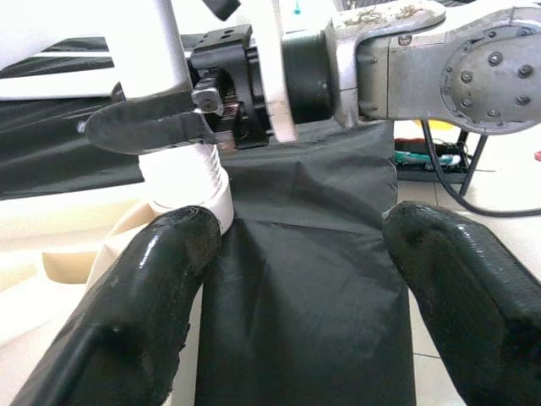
pixel (270, 74) distance to camera - 0.157m
pixel (377, 371) distance from pixel (179, 112) - 0.165m
depth reading for pixel (258, 359) - 0.188m
pixel (392, 109) depth from viewpoint - 0.167m
straight-line distance pixel (392, 109) to pixel (270, 74) - 0.061m
pixel (121, 68) z distance from camera - 0.162m
